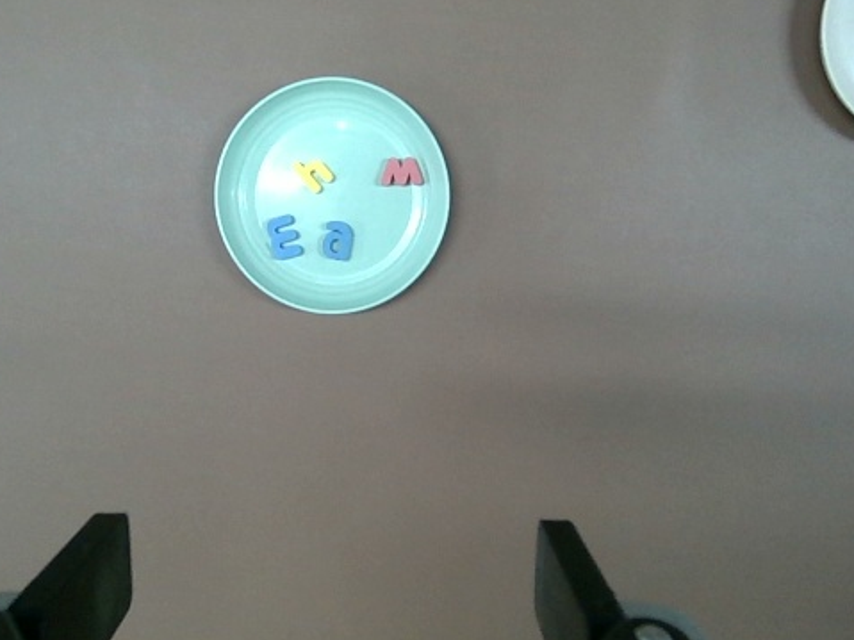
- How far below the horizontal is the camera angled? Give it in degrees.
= 81
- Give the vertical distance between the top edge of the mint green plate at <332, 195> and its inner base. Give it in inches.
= 0.7
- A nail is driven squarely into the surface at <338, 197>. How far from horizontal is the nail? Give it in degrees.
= 89
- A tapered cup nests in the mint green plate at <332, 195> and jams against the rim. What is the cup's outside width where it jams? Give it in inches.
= 7.4
